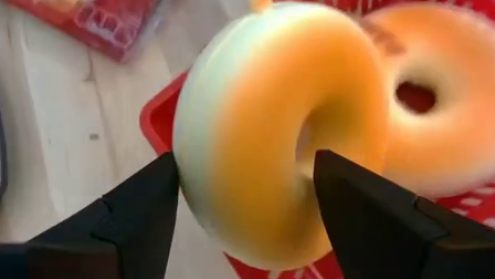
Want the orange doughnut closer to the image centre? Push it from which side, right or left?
Right

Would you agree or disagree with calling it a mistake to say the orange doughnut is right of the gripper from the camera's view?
Disagree

